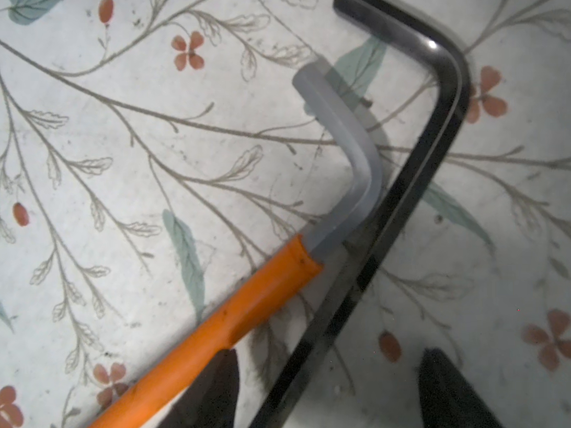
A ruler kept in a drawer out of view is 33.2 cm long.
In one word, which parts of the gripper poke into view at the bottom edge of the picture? Fingers
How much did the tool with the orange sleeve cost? The photo can't tell us what it cost.
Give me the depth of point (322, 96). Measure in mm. 90 mm.
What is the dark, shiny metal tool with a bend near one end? A hex key
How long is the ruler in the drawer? The ruler is 33.2 cm long.
